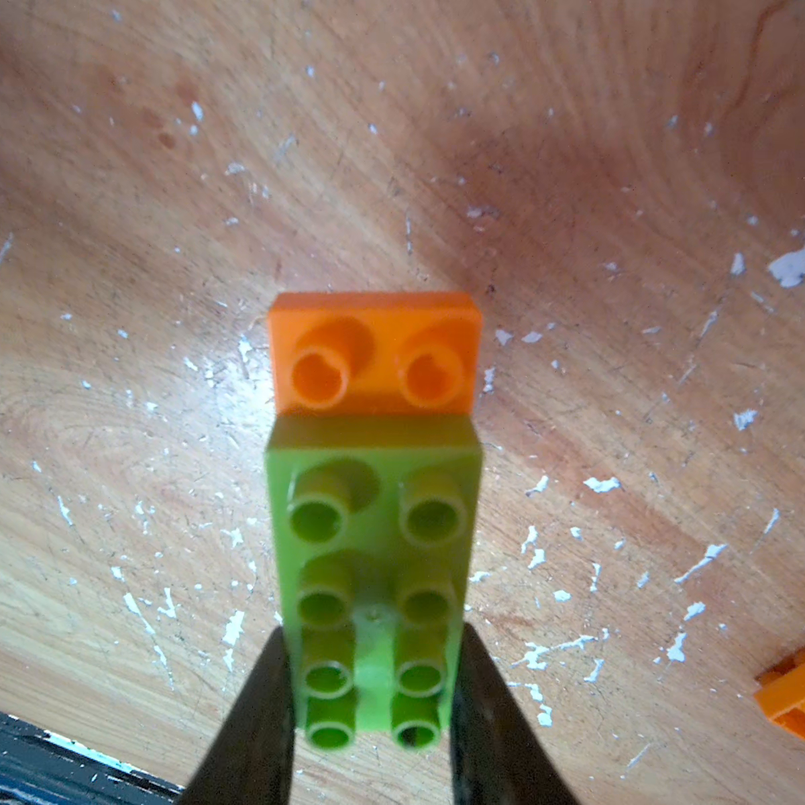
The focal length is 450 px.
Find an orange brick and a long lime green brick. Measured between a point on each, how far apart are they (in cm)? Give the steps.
Orange brick: pixel (349, 350), depth ≈ 7.1 cm
Long lime green brick: pixel (371, 481), depth ≈ 7.0 cm
Offset across the image ≈ 1.9 cm
Depth offset = 7.1 − 7.0 = 0.1 cm
Distance = √(offset across the image² + depth offset²) = √(1.9² + 0.1²) = 1.9 cm
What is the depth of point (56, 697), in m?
0.22
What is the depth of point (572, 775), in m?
0.23
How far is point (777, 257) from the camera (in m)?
0.12
